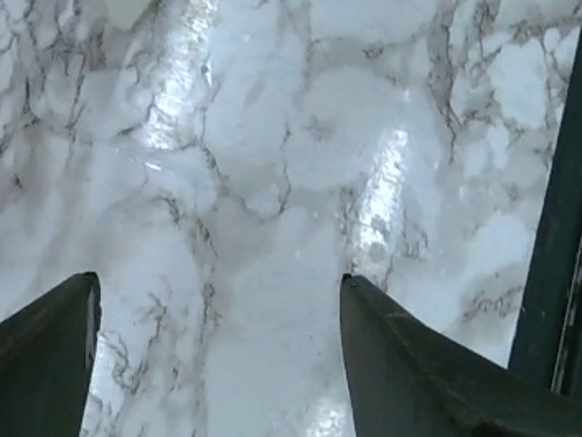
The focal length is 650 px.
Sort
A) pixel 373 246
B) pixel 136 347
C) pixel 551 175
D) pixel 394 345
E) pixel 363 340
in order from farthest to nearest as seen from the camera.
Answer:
1. pixel 551 175
2. pixel 373 246
3. pixel 136 347
4. pixel 363 340
5. pixel 394 345

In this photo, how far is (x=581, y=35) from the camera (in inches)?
16.47

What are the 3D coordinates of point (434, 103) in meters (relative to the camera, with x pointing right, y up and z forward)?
(0.085, 0.069, 0.389)

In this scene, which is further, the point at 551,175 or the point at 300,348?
the point at 551,175

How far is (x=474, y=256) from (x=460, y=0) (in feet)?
0.523

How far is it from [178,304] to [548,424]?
0.933ft

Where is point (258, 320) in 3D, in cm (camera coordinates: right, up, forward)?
(-1.8, -5.5, 34.6)

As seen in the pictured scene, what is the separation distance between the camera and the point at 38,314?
11.5cm

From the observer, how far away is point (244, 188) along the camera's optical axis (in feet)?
1.174

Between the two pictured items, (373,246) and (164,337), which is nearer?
(164,337)

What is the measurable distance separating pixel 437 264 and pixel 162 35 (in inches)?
8.03

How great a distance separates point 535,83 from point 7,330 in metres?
0.373

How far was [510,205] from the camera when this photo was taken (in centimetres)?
38.7

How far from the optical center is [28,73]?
34.6cm

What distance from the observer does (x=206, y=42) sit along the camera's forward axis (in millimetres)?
369

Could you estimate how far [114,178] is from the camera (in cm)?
34.5

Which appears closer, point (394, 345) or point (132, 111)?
point (394, 345)

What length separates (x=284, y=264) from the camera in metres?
0.355

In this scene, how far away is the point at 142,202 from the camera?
1.134ft

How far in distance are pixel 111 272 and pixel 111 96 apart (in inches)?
3.87

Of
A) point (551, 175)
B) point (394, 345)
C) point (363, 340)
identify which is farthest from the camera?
point (551, 175)

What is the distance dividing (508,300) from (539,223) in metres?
0.051

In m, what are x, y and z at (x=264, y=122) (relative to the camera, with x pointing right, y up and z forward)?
(-0.015, 0.054, 0.367)
